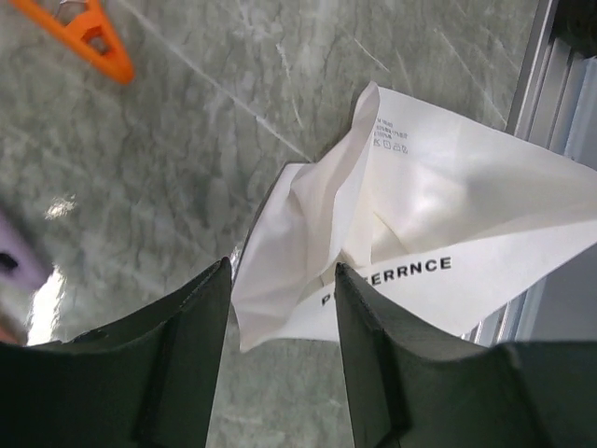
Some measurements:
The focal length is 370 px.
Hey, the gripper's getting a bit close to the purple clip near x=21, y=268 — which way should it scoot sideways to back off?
Right
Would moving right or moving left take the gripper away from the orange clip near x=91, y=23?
Right
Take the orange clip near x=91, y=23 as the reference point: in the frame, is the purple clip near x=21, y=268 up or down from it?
Down
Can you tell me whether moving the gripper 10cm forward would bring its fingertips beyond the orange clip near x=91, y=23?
Yes
